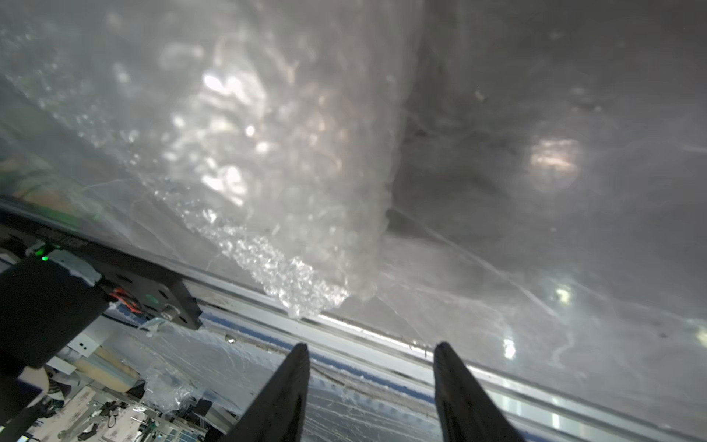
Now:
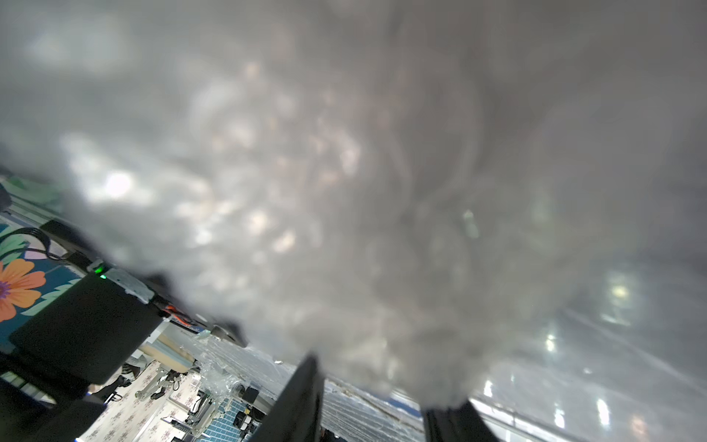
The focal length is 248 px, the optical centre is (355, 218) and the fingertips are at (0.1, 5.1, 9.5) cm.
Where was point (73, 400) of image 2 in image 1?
[6, 376]
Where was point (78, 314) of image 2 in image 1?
[20, 298]
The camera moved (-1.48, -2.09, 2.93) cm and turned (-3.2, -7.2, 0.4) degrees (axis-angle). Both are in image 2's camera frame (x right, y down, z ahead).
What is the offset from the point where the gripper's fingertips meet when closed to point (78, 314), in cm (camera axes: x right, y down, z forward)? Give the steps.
In image 1: (20, 298)
Lens distortion: small
Corrected for the turn = (20, 298) rotated by (3.2, 7.2, -0.4) degrees = (100, 275)
Disparity in y = 275 - 314 = -39 px
Pixels from centre = 275 - 218 = 57 px
Depth = (focal length * move down - pixels from centre * move ahead) / disparity = (248 * (-2.09) - 57 * 2.93) / (-39) = (-518.32 - 167.01) / (-39) = -685.33 / (-39) = 17.6 cm
Right of the camera ~ -19.8 cm
Down from the camera ~ 6.4 cm
From the fingertips = (right, down, depth) - fingertips = (-19.8, 6.4, 17.6) - (0.1, 5.1, 9.5) = (-19.9, 1.3, 8.1) cm
Would closing now pinch that exact spot? no
